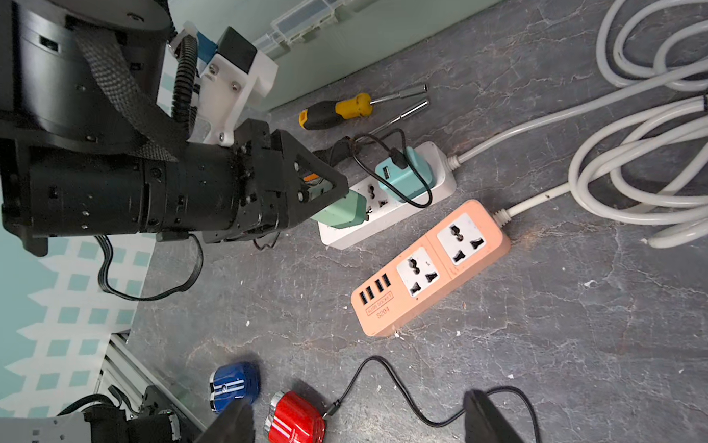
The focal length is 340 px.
<question>I'm wondering how far the point at x=463, y=208 is from the point at x=291, y=171. I need it in centimetres. Round it. Write numbers in words.</question>
<answer>sixteen centimetres</answer>
<question>The point at x=52, y=0 vs the point at x=291, y=171: is the first one farther from the camera? True or false?</question>
<answer>false</answer>
<question>For this image, determine the depth of the point at x=346, y=1. I need it in centimetres. Round it. Write numbers in words.</question>
<answer>thirty-six centimetres</answer>
<question>Is the point at x=190, y=391 or is the point at x=596, y=428 the farther one from the camera?</question>
<answer>the point at x=190, y=391</answer>
